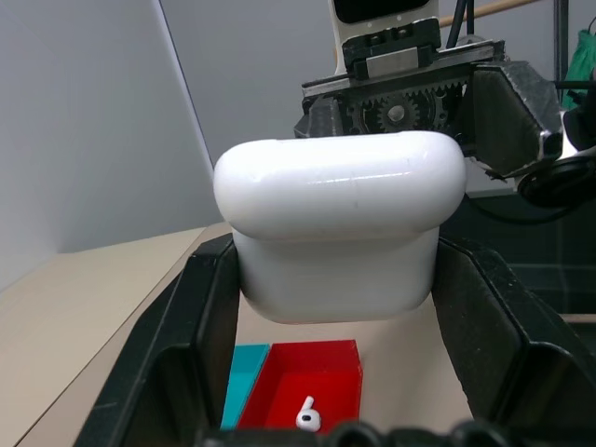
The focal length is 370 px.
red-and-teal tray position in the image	(313, 381)
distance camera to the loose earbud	253 millimeters
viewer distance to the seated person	not in frame
